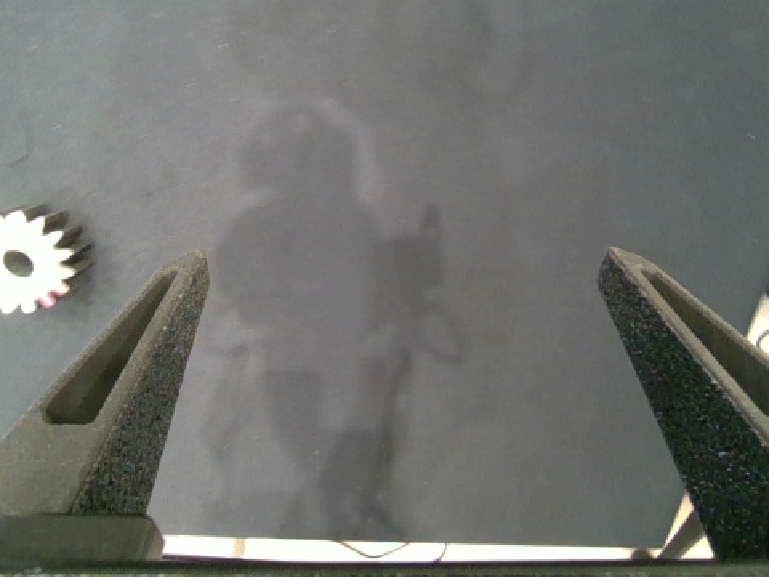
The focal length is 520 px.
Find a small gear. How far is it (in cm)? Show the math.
Location: (26, 254)
Edge pixels: (1, 213), (51, 305)
Size in the image = √((51 − 1)² + (305 − 213)²) = 105 px
Actual size ≈ 4.9 cm
Distance = focal length × actual size / size in the image = 520 × 4.9 / 105 = 24.3 cm
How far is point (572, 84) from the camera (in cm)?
28.9
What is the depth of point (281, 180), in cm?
28.4
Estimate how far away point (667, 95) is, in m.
0.298
